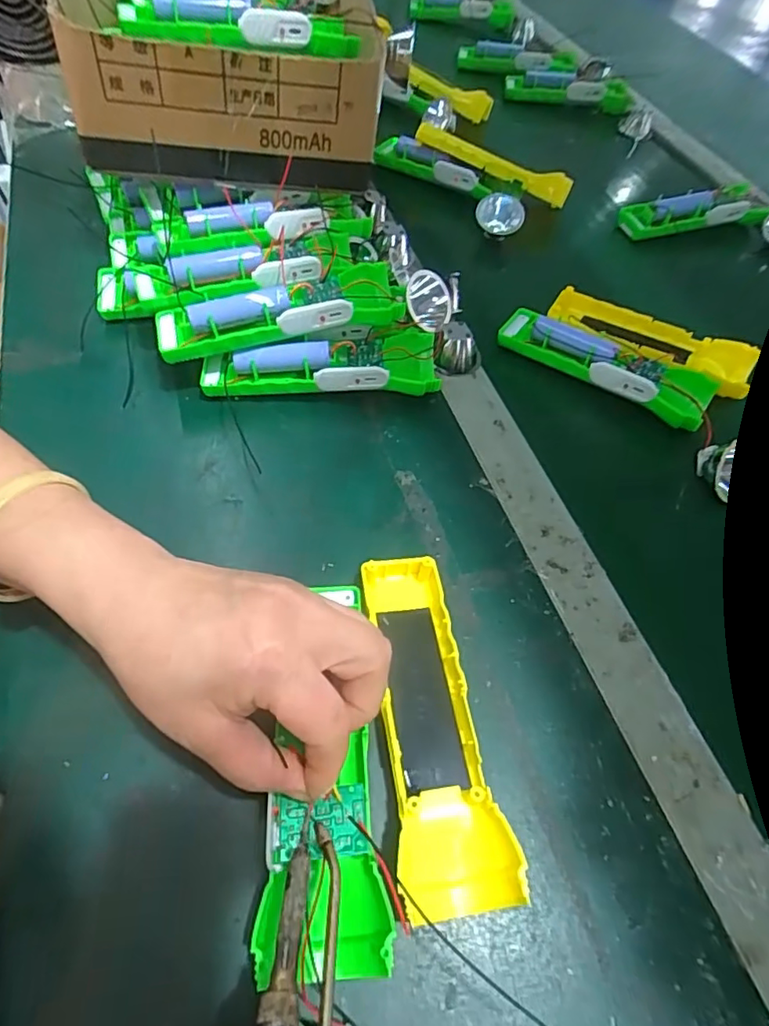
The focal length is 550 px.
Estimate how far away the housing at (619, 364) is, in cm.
42.6
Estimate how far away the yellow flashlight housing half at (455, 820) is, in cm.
27.2
